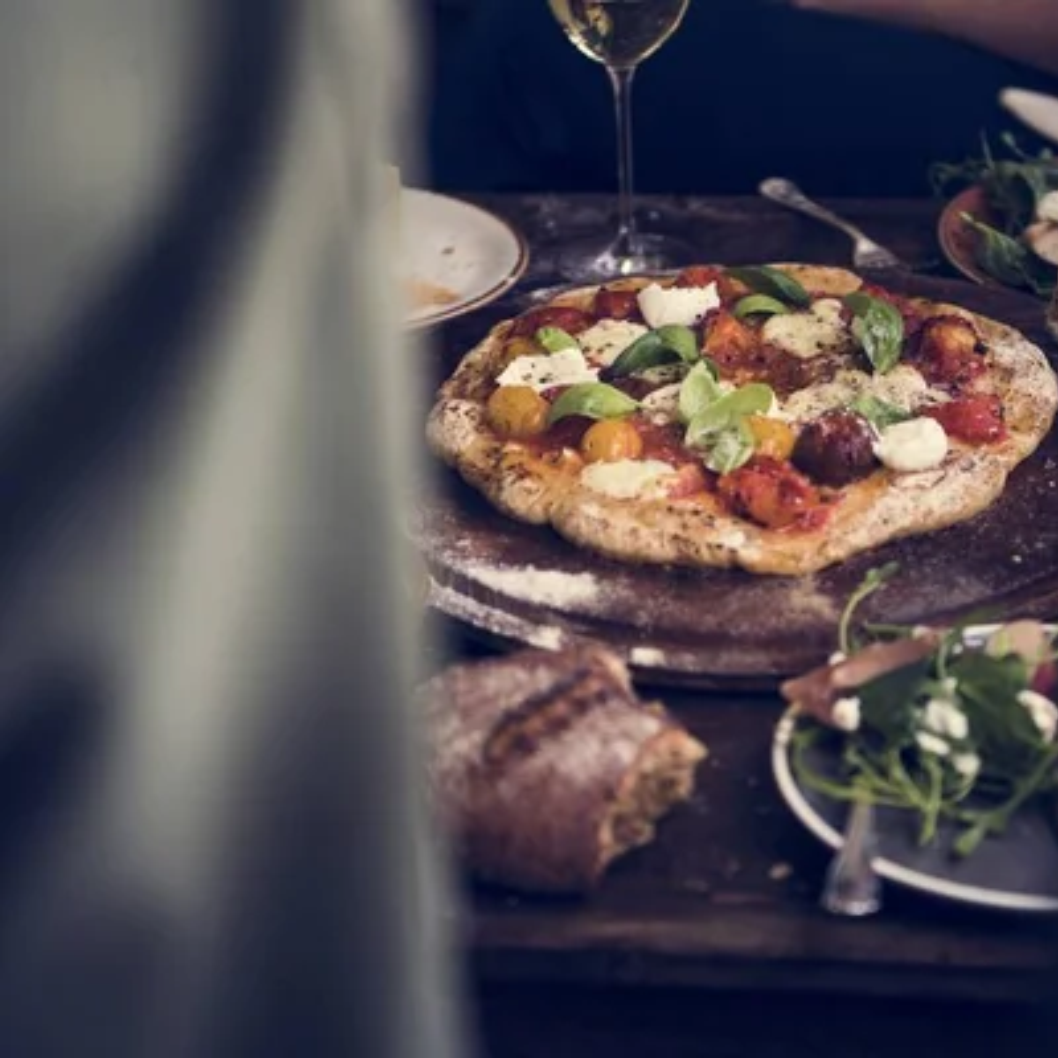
(1) Which one's nearer, the white plate at column 1006, row 855 or the pizza at column 741, row 419? Format: JSON
Solution: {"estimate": "white plate"}
(2) Give an estimate of the overall length of the pizza at column 741, row 419. Use cm. Format: JSON
Solution: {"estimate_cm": 29}
(3) Give me the direct distance from the pizza at column 741, row 419 to the rustic wooden tray at column 794, row 622. Use cm. Format: JSON
Solution: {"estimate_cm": 15}
